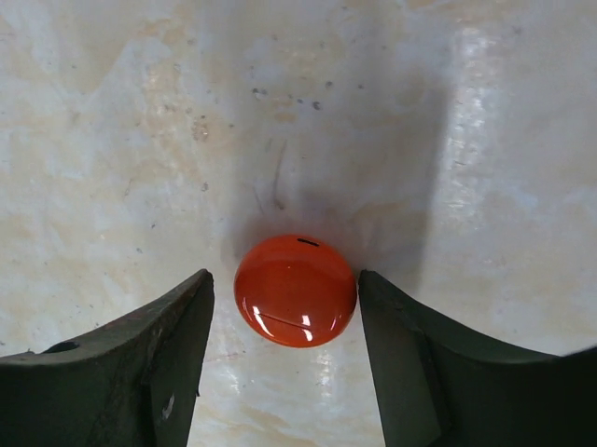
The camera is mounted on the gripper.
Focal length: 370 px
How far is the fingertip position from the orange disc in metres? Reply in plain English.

Straight-line range from the fingertips to the orange disc: 0.010 meters.

